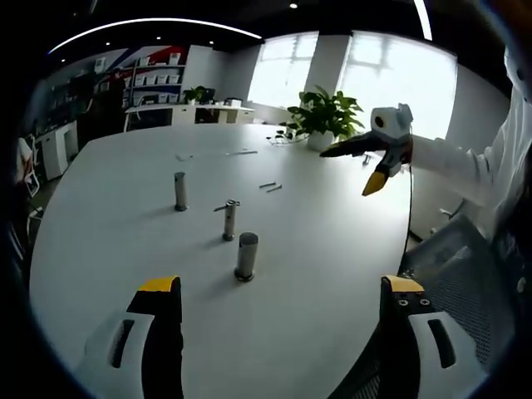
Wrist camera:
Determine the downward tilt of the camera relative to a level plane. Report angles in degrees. 31 deg.
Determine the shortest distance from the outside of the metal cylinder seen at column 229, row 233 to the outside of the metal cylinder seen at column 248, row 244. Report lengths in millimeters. 54 mm.
